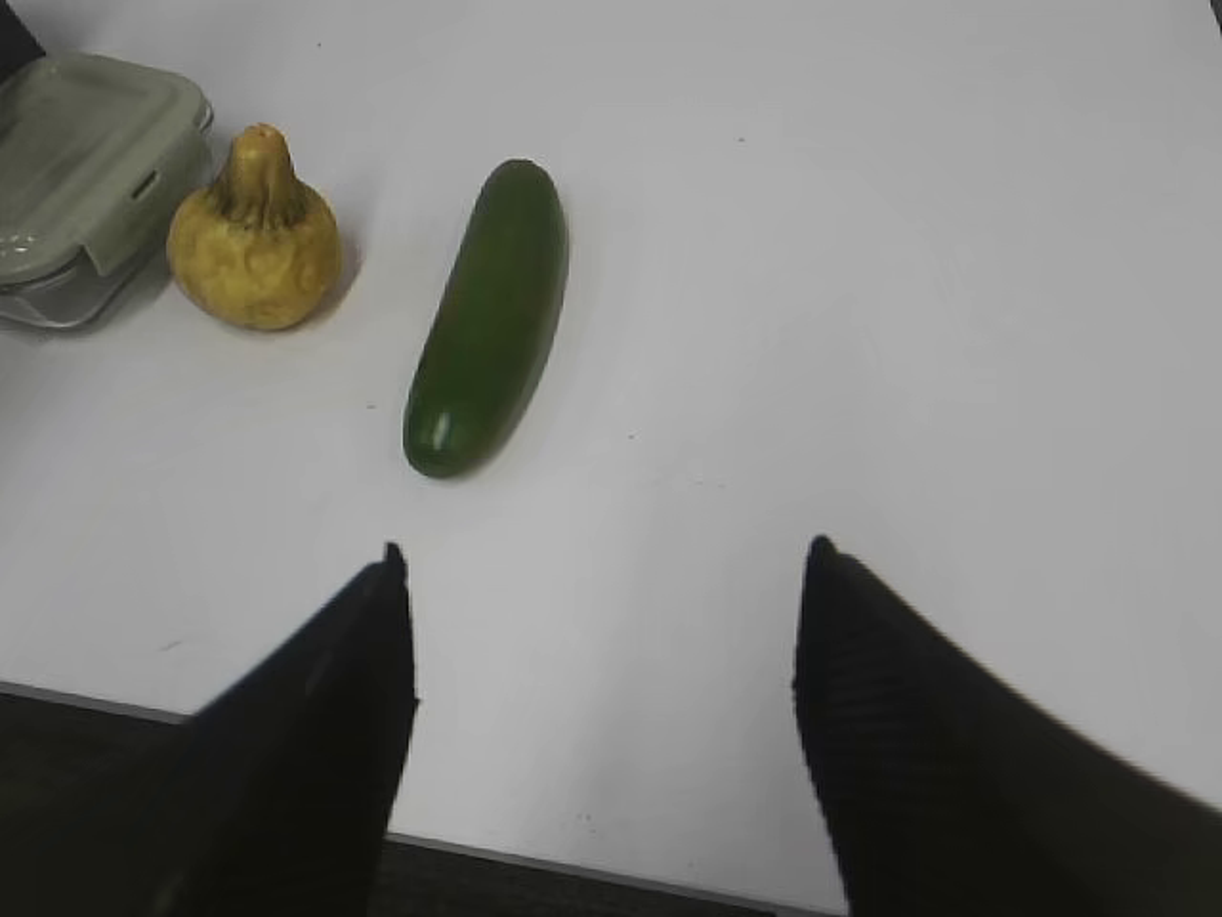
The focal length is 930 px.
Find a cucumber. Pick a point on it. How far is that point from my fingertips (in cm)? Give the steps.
Where the fingertips would meet: pixel (606, 620), depth: about 12.1 cm
Cucumber: pixel (499, 314), depth: about 39.5 cm
Ahead = object depth - fingertip depth = 39.5 - 12.1 = 27.4 cm
Right of the fingertips: about -4.8 cm
Down from the fingertips: about -7.2 cm
Total distance = sqrt(ahead^2 + right^2 + down^2) = sqrt(27.4^2 + (-4.8)^2 + (-7.2)^2) = 28.7 cm
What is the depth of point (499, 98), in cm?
53.4
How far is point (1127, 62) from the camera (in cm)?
55.9
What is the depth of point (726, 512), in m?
0.381
